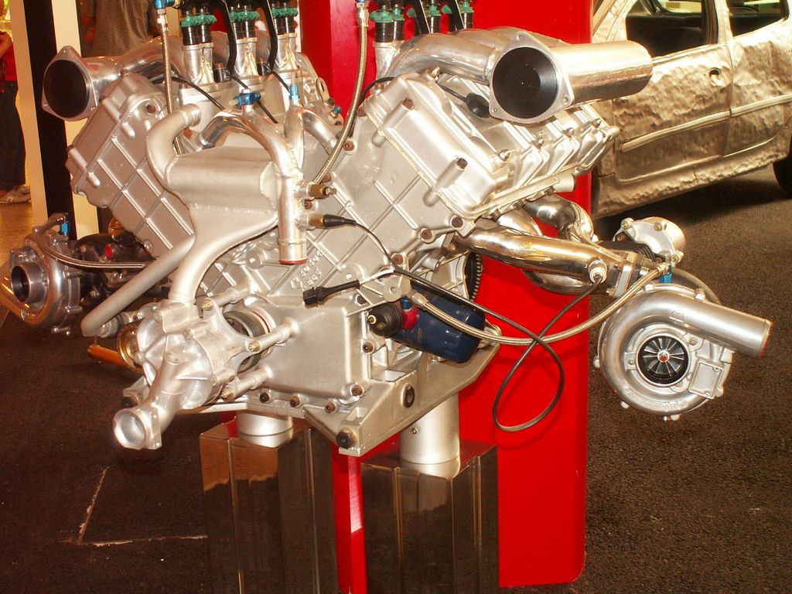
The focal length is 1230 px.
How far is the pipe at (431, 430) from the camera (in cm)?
184.5
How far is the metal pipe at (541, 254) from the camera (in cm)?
163.6
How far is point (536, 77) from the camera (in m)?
1.62
